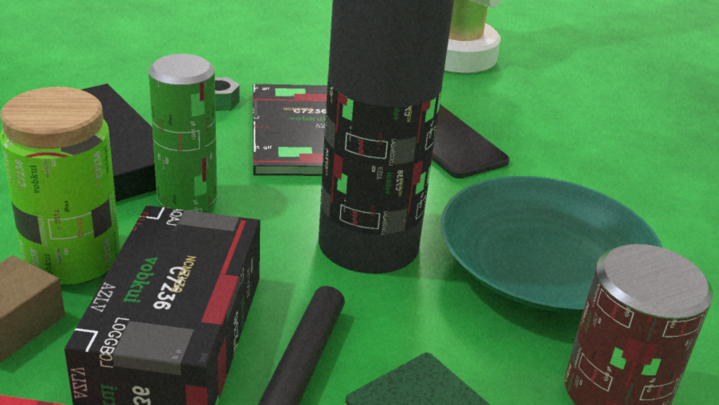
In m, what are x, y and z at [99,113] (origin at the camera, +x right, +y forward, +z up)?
(-0.188, 0.627, 0.064)

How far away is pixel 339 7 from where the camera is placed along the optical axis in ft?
2.014

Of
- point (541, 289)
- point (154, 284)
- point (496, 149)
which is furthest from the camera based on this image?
point (496, 149)

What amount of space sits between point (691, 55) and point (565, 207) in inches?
18.95

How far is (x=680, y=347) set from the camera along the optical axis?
0.552 metres

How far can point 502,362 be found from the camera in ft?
2.112

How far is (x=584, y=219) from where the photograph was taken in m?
0.783

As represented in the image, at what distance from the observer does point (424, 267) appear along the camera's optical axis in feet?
2.396

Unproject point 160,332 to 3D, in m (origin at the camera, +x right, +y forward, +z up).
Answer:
(-0.127, 0.557, -0.083)

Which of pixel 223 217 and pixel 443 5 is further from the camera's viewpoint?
pixel 223 217

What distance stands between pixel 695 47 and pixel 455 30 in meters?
0.366

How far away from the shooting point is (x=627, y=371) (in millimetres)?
564

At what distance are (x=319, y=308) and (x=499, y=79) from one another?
50.5 centimetres

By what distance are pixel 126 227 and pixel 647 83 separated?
2.166ft

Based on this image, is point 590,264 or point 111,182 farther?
point 590,264

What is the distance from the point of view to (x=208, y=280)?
604 millimetres

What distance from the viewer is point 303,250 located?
0.738 meters

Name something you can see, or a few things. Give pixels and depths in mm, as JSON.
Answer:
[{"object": "jar", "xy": [61, 182], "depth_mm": 620}, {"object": "bowl", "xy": [538, 237], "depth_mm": 772}, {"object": "can", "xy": [184, 132], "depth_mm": 715}, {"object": "box", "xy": [167, 312], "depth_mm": 573}]
